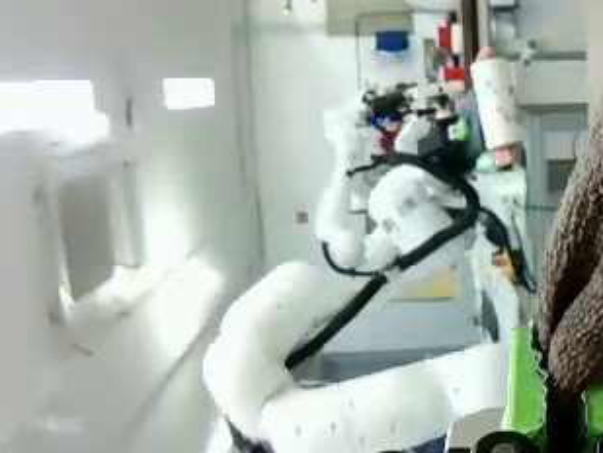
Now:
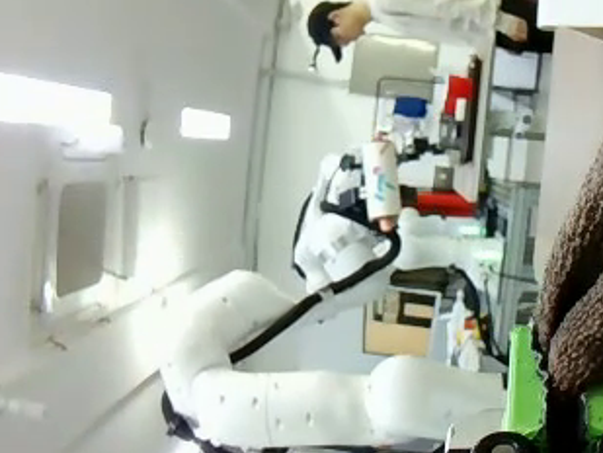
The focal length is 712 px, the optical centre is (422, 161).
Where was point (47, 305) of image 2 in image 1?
[66, 312]
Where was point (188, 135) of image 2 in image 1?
[173, 108]
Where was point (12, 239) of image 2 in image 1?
[18, 253]
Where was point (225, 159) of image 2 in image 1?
[213, 123]
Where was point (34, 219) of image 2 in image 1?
[36, 228]
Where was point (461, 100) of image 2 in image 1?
[457, 31]
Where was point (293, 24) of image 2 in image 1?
out of view
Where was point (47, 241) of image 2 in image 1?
[54, 247]
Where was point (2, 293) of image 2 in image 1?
[19, 312]
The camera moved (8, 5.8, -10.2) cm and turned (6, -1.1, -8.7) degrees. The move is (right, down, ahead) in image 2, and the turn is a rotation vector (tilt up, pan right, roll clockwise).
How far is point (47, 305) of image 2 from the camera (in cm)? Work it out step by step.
Same point in image 1: (66, 312)
Lens distortion: too large to triangulate
Depth ≈ 262.7 cm
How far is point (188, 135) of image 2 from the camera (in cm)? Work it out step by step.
Same point in image 1: (173, 108)
Lens distortion: too large to triangulate
Depth ≈ 423.5 cm
